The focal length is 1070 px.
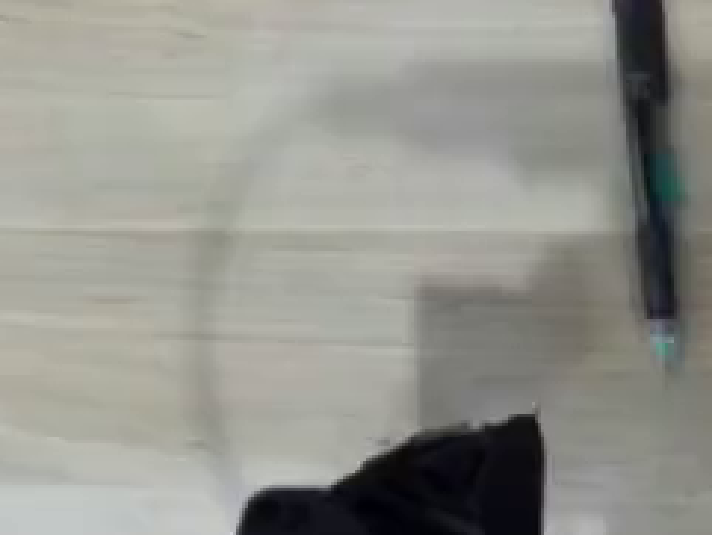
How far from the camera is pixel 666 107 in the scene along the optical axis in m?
0.36

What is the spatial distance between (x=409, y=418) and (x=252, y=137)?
0.11 metres

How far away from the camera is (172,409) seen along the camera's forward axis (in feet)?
1.32

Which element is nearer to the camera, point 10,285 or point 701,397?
point 701,397

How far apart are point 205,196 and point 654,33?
0.540 feet

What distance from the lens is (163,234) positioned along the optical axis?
0.40m

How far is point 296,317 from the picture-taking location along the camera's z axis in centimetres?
39.1

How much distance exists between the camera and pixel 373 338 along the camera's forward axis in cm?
38.6

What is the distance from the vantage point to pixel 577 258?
1.215 ft

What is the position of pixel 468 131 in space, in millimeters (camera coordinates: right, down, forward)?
(39, -47, 376)

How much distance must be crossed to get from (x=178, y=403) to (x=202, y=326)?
2.9cm

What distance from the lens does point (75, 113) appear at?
0.40m

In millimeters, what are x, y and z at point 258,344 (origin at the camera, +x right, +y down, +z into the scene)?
(-34, 28, 394)

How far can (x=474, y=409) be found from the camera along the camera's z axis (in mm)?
380

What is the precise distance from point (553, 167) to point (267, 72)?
10.4 centimetres

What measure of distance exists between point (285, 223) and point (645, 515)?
0.17m

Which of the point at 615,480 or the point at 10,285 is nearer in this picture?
the point at 615,480

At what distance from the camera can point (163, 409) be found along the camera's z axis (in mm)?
402

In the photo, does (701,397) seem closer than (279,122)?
Yes

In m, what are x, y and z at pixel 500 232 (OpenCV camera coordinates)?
(0.051, -0.013, 0.375)

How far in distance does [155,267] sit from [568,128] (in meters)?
0.15
